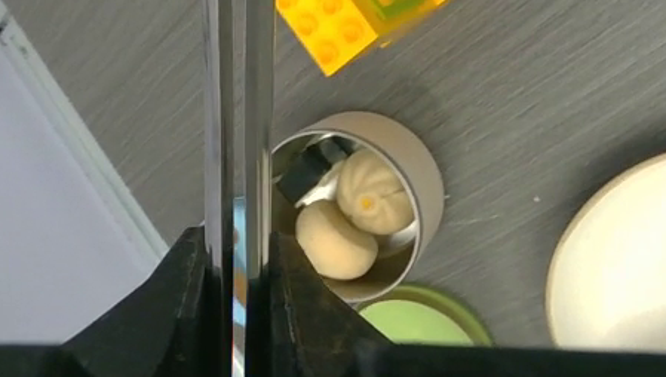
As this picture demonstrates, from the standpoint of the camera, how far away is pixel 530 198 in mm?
422

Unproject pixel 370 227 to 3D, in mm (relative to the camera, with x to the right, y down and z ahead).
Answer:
(23, 26, 430)

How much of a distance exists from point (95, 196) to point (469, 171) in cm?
39.0

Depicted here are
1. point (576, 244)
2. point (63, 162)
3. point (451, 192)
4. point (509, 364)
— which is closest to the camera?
point (509, 364)

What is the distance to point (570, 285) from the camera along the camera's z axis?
39.6 centimetres

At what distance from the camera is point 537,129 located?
0.407 metres

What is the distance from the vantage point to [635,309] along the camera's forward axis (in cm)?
38.8

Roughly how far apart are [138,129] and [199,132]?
64mm

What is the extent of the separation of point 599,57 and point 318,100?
0.586 feet

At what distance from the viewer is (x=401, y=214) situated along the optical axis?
0.422 meters

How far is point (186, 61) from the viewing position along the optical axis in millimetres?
494

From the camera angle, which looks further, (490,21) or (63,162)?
(63,162)

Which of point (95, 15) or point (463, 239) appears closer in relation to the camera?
point (463, 239)

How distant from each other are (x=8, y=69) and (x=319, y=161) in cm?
39.8

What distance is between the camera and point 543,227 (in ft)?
1.395

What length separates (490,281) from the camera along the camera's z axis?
451 mm

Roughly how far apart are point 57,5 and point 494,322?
1.431 ft

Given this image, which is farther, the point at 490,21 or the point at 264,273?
the point at 490,21

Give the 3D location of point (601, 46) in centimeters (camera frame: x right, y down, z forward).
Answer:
(14.9, -8.0, 37.9)

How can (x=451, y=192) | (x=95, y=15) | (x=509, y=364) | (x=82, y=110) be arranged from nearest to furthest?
1. (x=509, y=364)
2. (x=451, y=192)
3. (x=95, y=15)
4. (x=82, y=110)

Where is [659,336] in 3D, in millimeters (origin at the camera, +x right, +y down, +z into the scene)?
(179, 82, 385)

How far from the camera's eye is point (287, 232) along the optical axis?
442 millimetres

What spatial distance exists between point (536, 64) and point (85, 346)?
0.363m
